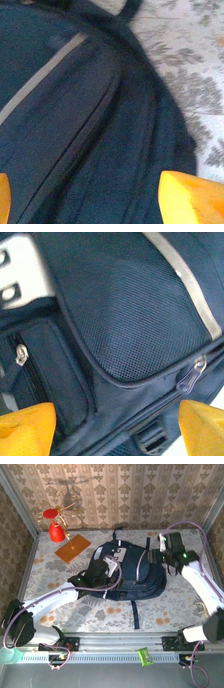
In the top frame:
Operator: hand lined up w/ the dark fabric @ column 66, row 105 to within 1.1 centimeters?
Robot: No
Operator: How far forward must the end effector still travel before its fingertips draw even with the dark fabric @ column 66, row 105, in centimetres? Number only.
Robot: 9.9
